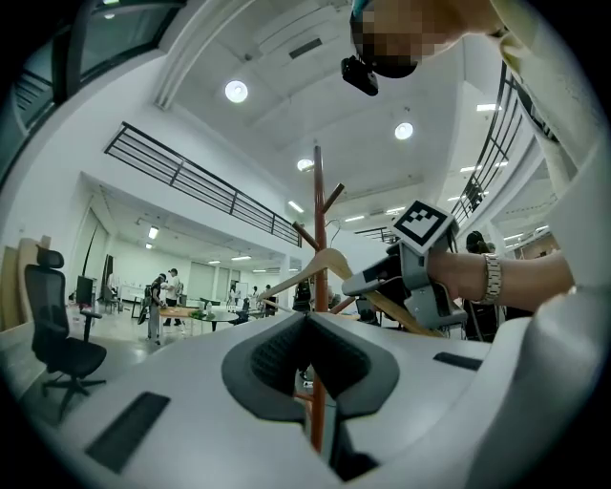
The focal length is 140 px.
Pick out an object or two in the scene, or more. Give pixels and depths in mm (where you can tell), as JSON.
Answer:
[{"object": "stand", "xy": [318, 209], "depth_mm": 405}, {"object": "hanger", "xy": [329, 264]}]

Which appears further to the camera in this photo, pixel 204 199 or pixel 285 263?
pixel 285 263

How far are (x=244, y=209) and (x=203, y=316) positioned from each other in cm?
319.8

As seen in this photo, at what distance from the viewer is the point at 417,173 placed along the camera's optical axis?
5.256 m

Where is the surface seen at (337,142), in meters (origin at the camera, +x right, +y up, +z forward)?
(1.168, 3.687, 4.570)

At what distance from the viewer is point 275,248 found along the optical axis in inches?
191.45

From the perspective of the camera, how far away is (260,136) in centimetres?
421.7

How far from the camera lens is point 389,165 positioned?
5.190 metres

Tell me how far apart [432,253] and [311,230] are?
20.197 feet

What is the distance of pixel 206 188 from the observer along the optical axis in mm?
3090

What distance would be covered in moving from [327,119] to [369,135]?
1.583 meters

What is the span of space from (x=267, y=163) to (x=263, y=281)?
6.058m

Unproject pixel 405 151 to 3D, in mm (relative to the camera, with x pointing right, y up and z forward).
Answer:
(3915, 3629, 4417)

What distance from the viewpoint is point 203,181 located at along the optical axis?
311.2 centimetres

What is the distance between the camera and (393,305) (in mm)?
206

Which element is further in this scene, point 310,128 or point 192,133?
point 310,128

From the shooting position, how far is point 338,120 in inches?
150.21

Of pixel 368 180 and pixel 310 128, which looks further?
pixel 368 180
